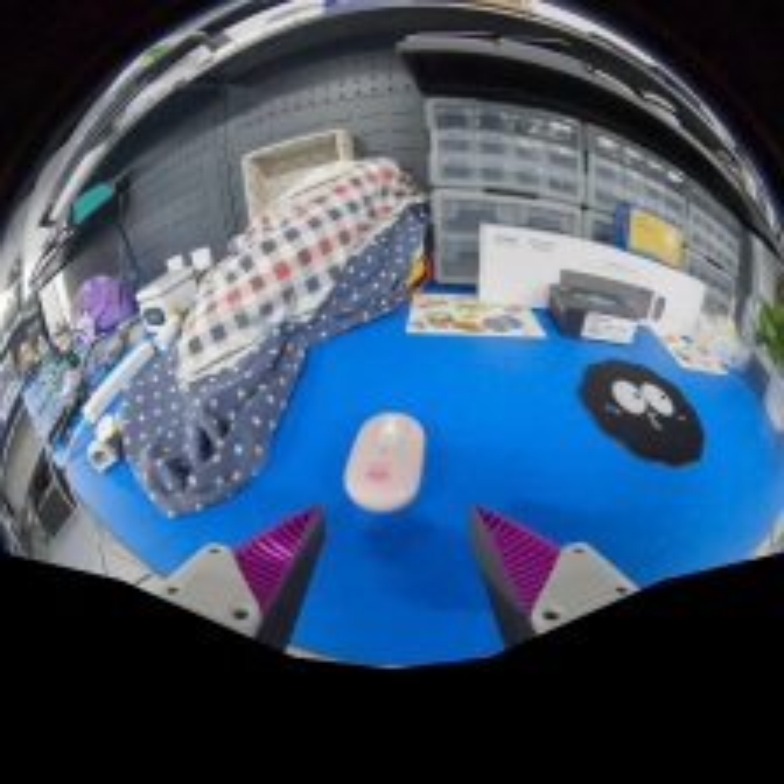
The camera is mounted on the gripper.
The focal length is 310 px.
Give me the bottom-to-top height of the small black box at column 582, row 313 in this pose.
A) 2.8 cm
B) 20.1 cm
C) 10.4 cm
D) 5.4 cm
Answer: D
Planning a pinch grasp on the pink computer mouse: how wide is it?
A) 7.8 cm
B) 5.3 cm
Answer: B
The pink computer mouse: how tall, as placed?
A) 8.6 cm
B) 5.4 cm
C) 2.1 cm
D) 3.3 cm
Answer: D
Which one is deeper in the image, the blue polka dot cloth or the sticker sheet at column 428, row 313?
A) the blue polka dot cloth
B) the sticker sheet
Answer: B
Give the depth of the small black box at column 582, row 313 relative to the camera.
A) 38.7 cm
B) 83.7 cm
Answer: A
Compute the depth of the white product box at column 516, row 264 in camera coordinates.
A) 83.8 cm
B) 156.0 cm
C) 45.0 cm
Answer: C
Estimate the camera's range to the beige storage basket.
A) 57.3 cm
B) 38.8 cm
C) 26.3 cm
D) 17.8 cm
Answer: A
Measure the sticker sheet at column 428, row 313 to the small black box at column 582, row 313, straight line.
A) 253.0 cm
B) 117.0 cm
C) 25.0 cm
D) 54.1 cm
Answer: C
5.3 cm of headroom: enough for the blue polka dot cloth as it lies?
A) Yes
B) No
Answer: B
